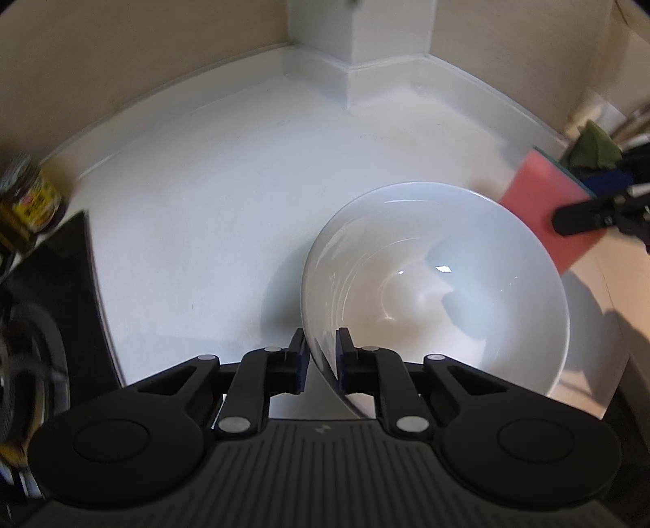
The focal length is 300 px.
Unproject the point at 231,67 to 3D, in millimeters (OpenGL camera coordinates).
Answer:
(-135, 286, -354)

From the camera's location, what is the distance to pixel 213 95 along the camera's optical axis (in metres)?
0.373

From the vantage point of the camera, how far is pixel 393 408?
6.6 cm

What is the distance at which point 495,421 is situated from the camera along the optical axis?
5.7 cm

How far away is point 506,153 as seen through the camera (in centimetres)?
33.1

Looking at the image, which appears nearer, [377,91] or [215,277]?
[215,277]

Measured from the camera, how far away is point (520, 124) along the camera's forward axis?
304 millimetres

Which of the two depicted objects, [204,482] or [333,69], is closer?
[204,482]

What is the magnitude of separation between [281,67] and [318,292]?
1.329 feet

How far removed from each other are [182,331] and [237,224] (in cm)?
10.6

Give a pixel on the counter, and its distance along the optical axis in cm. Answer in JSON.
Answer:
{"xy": [211, 195], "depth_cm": 28.6}

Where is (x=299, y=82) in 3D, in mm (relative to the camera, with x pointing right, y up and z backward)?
(-40, 283, -405)

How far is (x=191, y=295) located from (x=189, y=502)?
21.1 cm

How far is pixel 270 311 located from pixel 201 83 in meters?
0.342

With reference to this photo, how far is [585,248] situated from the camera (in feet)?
0.486

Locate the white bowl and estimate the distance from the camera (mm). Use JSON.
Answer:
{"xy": [439, 284], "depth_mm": 210}

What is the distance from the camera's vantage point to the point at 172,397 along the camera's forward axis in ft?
0.216

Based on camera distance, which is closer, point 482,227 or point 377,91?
point 482,227

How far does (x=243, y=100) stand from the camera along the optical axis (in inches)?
14.91
